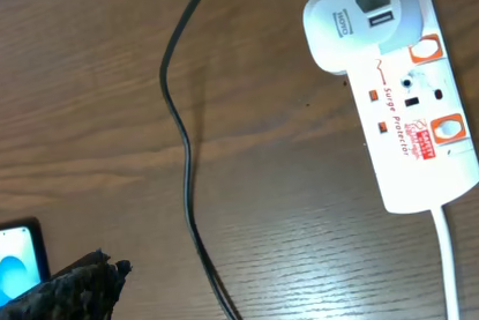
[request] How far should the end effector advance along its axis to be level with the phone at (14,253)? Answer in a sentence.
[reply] Looking down the gripper's axis, the fingertips are behind the phone at (14,253) by 21.3 cm.
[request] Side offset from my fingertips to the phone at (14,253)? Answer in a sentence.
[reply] In the left-right direction, the phone at (14,253) is displaced from the claw by 27.2 cm left.
